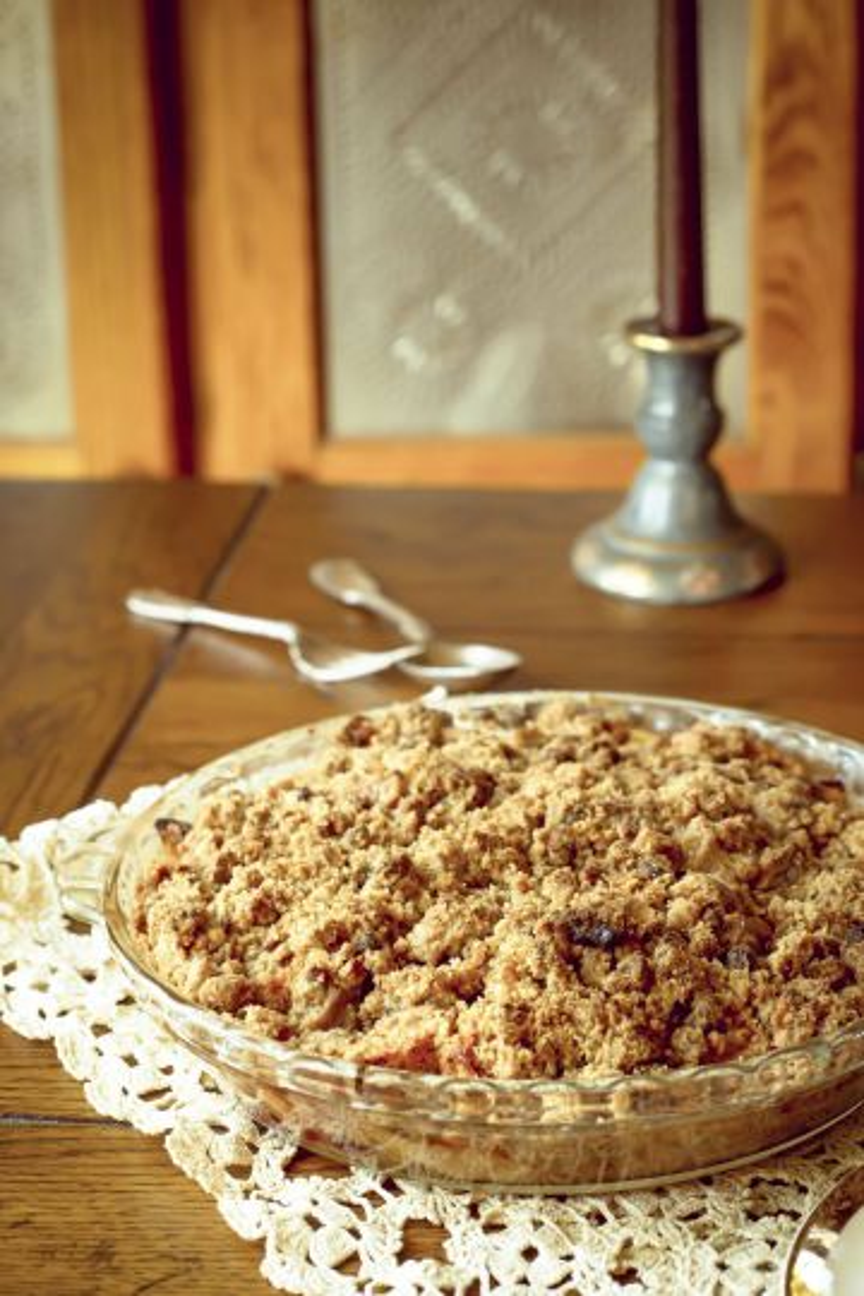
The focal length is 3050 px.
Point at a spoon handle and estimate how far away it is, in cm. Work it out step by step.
Pixel: (205, 615)
Opposite edges: (126, 601), (296, 634)
Span in the image = √((296 − 126)² + (634 − 601)²) = 173 px
Actual span ≈ 8.0 cm
Distance from the camera = focal length × actual span ÷ span in the image = 3050 × 8.0 ÷ 173 = 141.0 cm
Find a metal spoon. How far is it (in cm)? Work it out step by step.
Pixel: (291, 634)
Opposite edges: (128, 596), (411, 656)
Span in the image = √((411 − 128)² + (656 − 596)²) = 289 px
Actual span ≈ 12.9 cm
Distance from the camera = focal length × actual span ÷ span in the image = 3050 × 12.9 ÷ 289 = 136.1 cm
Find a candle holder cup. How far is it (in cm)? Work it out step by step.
Pixel: (678, 490)
Opposite edges: (675, 603), (682, 337)
Span in the image = √((682 − 675)² + (603 − 337)²) = 266 px
Actual span ≈ 12.5 cm
Distance from the camera = focal length × actual span ÷ span in the image = 3050 × 12.5 ÷ 266 = 143.3 cm
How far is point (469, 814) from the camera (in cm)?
109.0
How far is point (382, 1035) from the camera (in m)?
0.995
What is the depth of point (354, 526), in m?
1.529
